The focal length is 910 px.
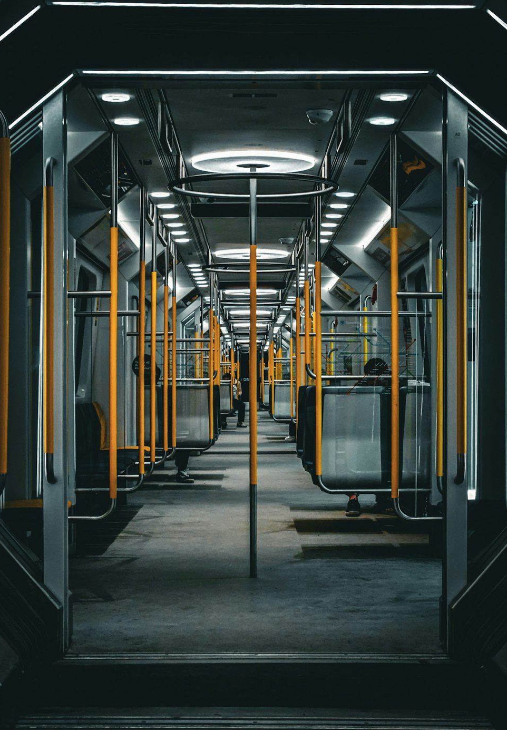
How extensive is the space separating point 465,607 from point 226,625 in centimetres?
109

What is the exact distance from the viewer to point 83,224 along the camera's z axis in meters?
7.30

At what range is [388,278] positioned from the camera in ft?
34.5

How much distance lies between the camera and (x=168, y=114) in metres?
6.05

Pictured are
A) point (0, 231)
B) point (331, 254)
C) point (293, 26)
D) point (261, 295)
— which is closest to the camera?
point (0, 231)

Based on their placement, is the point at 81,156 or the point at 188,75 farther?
the point at 81,156

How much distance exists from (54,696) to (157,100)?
3.60 meters

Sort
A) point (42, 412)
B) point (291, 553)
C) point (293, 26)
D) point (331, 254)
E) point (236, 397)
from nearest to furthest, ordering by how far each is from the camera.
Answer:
point (293, 26), point (42, 412), point (291, 553), point (331, 254), point (236, 397)

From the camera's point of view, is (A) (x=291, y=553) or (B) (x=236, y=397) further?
(B) (x=236, y=397)

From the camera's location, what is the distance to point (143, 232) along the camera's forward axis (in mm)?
6346

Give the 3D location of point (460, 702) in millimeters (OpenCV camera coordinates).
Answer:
(780, 1272, 3435)

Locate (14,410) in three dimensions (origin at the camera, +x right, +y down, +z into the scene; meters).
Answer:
(-1.31, 0.25, 5.02)

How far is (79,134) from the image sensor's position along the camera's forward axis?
18.9ft

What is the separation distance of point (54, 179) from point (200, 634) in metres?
2.03

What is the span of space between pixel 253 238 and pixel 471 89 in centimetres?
187

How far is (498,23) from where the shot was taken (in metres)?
3.64

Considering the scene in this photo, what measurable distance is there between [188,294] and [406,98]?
11013 millimetres

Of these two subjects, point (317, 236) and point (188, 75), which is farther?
point (317, 236)

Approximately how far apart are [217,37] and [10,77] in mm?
858

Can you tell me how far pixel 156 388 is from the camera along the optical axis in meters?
9.77

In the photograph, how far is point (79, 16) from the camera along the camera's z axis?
3.70 metres

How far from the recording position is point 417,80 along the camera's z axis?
3903 millimetres

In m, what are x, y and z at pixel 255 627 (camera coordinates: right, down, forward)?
(0.01, 1.18, 4.10)
